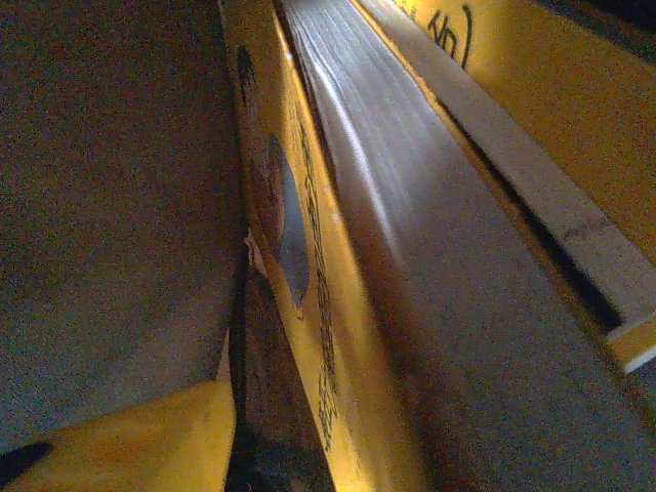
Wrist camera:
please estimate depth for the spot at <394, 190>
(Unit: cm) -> approximately 8.1 cm
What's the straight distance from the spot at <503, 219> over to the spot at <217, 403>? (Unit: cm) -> approximately 6.4 cm
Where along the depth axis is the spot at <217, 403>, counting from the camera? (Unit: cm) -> approximately 8.1 cm
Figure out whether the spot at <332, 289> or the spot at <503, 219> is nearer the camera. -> the spot at <503, 219>
